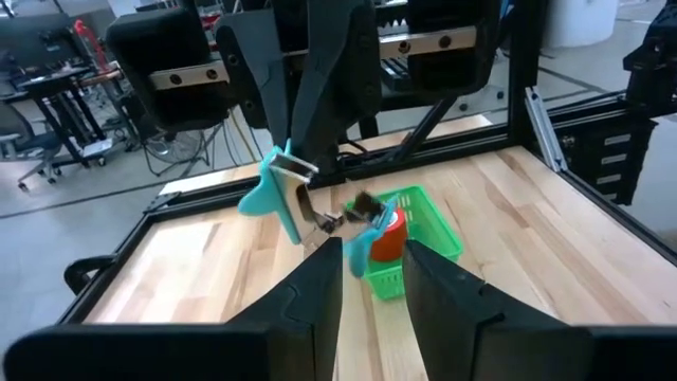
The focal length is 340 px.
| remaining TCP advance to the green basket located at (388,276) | 24.2 cm |
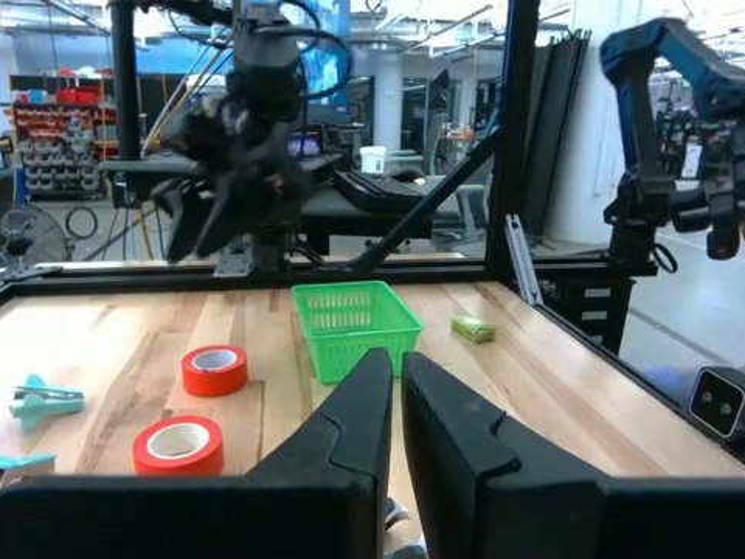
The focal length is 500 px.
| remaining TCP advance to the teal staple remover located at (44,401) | 27.2 cm |
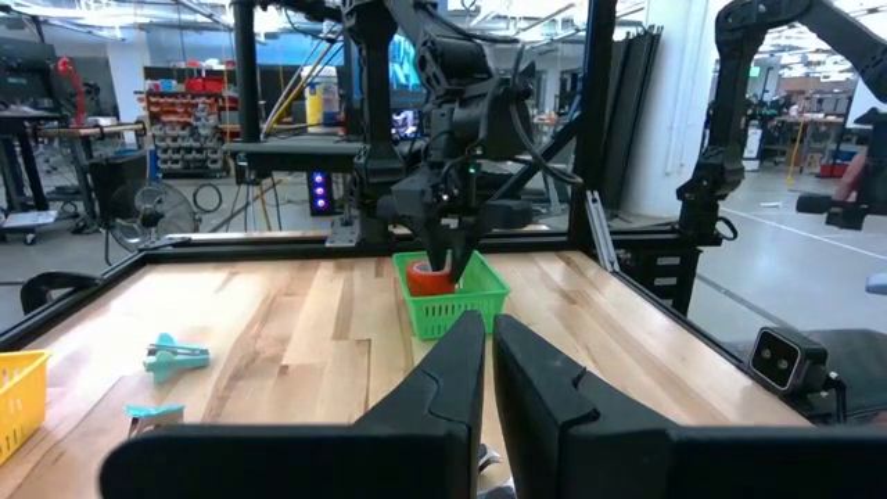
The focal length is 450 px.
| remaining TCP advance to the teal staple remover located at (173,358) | 27.2 cm |
